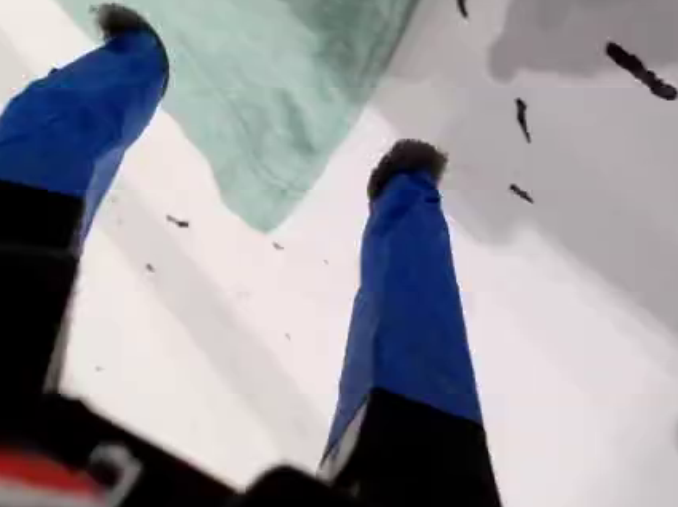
1. In this picture, how far from the camera is the point at (543, 402)?
About 208 mm.
2. Which one is closer up, the point at (583, 298) or the point at (656, 166)?
The point at (656, 166).
3. Tell me the distance from the viewpoint to the point at (506, 19).
About 162 mm.
